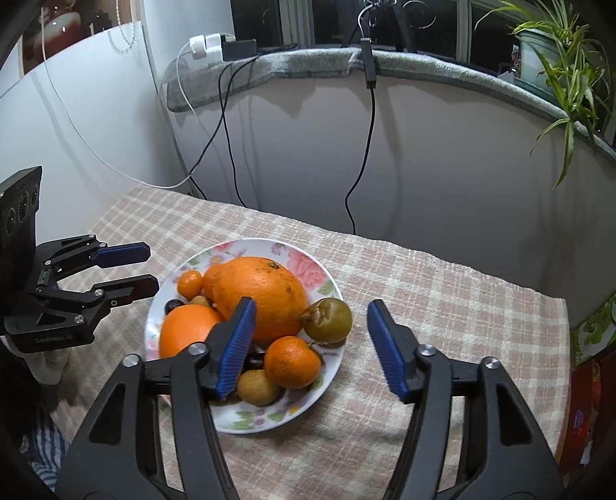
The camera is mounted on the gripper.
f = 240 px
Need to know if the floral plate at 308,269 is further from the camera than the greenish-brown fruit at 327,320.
Yes

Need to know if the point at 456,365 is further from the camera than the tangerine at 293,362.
No

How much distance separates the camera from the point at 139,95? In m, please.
0.353 meters.

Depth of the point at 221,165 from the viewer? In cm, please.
50.0 centimeters or so.

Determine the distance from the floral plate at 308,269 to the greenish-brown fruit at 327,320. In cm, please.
Around 6.9 centimeters.

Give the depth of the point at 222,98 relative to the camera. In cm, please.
35.6 centimeters or so.

